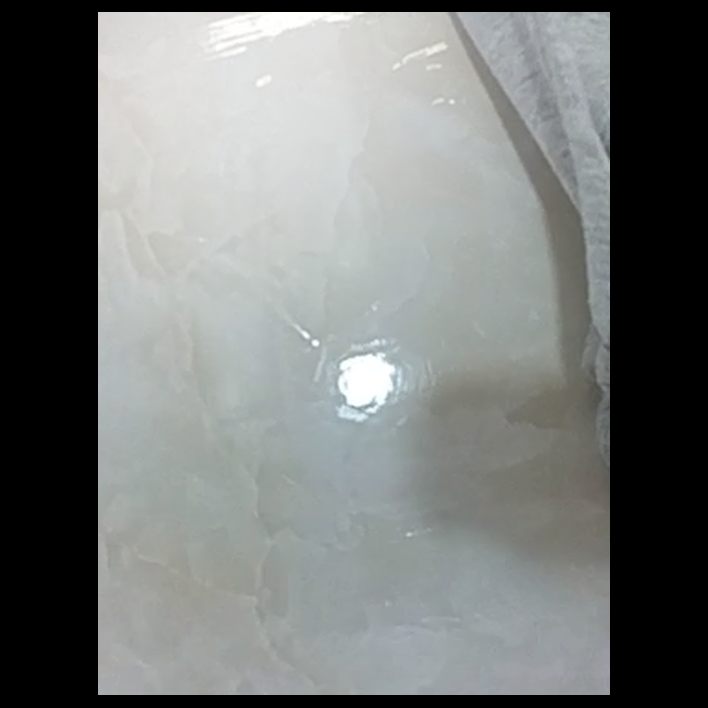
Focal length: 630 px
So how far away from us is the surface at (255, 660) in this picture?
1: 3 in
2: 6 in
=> 2
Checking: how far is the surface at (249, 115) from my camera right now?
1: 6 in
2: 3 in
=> 1
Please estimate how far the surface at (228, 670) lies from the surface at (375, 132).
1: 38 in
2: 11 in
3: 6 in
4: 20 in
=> 3
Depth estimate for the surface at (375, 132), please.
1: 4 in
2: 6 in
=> 2
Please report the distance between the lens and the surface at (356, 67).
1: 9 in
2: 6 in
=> 2
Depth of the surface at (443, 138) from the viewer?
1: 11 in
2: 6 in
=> 2
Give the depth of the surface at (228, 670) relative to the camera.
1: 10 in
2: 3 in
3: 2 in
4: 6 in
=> 4
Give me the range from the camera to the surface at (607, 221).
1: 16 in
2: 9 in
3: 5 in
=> 3
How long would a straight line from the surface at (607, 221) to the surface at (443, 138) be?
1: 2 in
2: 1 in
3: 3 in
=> 1
